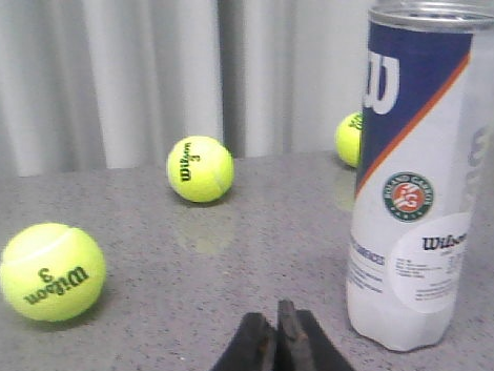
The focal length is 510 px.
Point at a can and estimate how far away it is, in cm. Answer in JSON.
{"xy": [434, 52], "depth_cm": 25.4}
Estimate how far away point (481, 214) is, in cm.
52.5
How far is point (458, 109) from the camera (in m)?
0.27
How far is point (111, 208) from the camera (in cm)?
52.9
